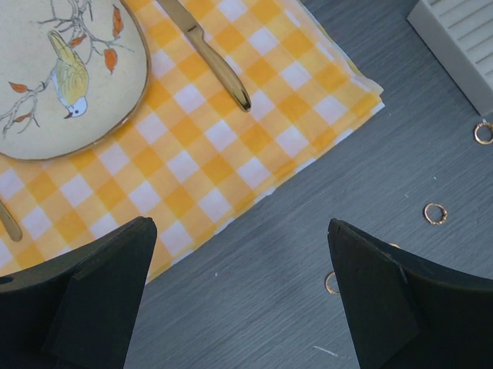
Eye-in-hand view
left/right shift for the gold knife at (x=180, y=15) ... 67 mm left
the orange checked cloth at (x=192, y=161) offset from gripper (L/R) ... 50 mm left
forward reach from the gripper tips to the orange checked cloth ... 132 mm
